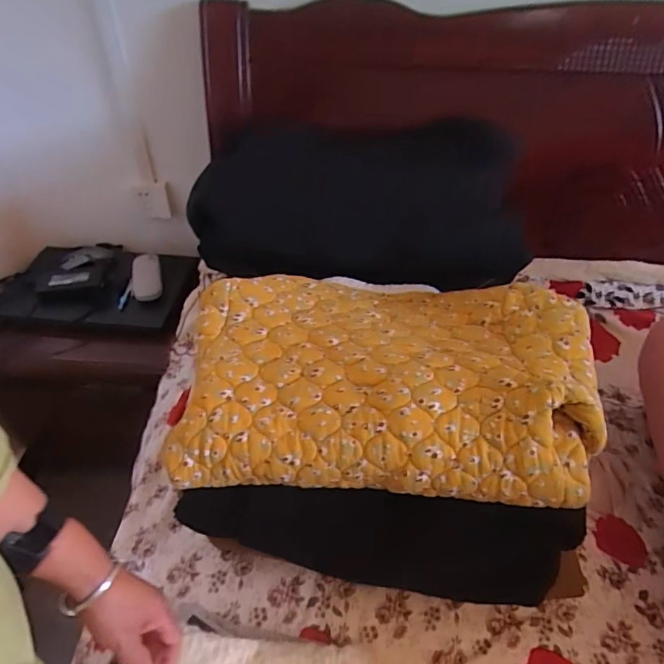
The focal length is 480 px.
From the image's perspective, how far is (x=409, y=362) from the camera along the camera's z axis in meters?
0.57

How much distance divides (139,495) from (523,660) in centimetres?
60.2

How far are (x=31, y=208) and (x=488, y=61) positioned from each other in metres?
1.11

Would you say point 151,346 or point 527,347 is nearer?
point 527,347

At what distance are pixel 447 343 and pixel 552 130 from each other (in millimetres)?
654

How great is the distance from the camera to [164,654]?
0.48 meters

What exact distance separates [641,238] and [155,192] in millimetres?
1130

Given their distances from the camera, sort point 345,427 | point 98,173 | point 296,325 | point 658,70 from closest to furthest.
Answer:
1. point 345,427
2. point 296,325
3. point 658,70
4. point 98,173

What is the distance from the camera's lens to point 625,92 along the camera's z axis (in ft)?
2.87

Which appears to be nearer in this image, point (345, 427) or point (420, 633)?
point (345, 427)

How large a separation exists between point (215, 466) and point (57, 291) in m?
0.82

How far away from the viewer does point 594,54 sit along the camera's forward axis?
2.633 feet

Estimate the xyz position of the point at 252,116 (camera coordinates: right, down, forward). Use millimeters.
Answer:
(-197, -530, 1193)

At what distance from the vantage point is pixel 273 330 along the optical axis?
0.62 metres

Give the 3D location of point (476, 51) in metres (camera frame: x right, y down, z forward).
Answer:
(0.250, -0.486, 0.839)

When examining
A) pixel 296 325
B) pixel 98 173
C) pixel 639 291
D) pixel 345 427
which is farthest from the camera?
pixel 98 173

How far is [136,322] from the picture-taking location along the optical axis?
1103 millimetres

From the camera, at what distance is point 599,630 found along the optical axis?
65.2cm

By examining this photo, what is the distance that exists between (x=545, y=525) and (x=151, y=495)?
23.02 inches

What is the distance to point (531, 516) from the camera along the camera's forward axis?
0.52 m

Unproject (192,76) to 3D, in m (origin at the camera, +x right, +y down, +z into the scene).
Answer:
(-0.306, -0.562, 1.064)

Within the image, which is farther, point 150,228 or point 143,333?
point 150,228

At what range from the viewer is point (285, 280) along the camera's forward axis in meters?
0.68
